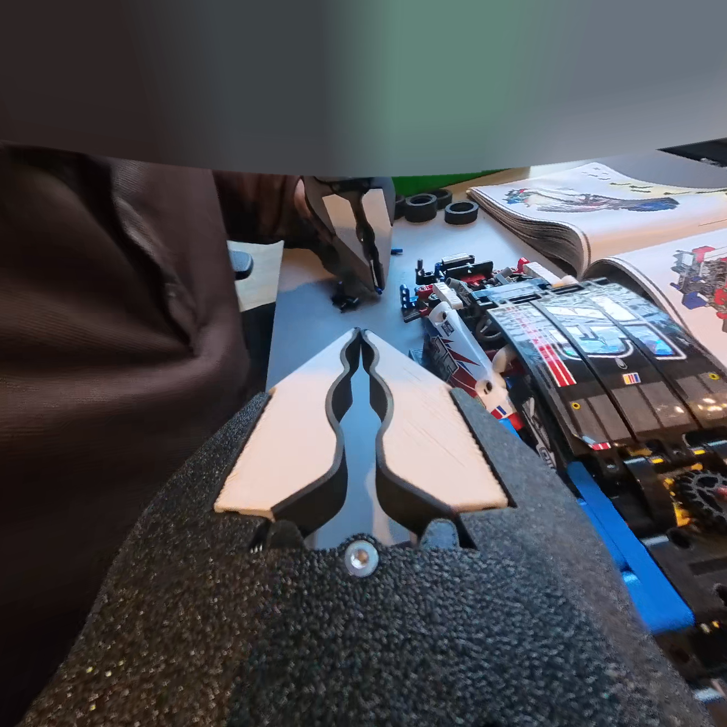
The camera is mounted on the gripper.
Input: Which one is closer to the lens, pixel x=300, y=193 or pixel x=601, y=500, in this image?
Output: Pixel x=601, y=500
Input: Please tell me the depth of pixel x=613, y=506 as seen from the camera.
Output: 111 millimeters
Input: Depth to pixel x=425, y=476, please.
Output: 70 millimeters
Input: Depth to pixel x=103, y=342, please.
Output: 182 millimeters
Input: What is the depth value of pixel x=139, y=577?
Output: 52 millimeters
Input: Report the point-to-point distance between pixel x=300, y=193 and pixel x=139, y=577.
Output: 379 millimeters
